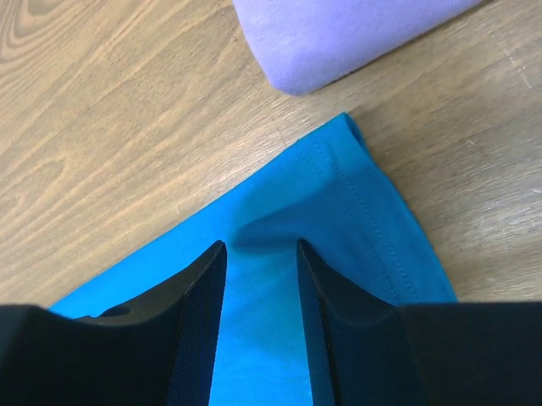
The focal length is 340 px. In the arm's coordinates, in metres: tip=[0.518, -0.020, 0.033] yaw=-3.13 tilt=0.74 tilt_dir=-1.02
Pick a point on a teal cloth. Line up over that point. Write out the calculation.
Teal cloth: pixel (323, 194)
Going straight down, the gripper lands at: (268, 242)
Gap right in the picture ≈ 0.026 m
Gap up in the picture ≈ 0.026 m
Picture right, in the arm's axes = (cos(yaw), sin(yaw)) = (cos(-3.13), sin(-3.13)) = (-1.000, -0.012)
Picture up, in the arm's axes = (-sin(yaw), cos(yaw)) = (0.012, -1.000)
Move = gap right · picture right + gap up · picture up = 0.026 · (-1.000, -0.012) + 0.026 · (0.012, -1.000) = (-0.026, -0.026) m
New position = tip + move = (0.518, -0.020) + (-0.026, -0.026) = (0.492, -0.046) m
Distance to move = √((-0.026)² + (-0.026)²) = 0.037 m
Already lined up (within 0.02 m)? 0.037 ≥ 0.02, so no
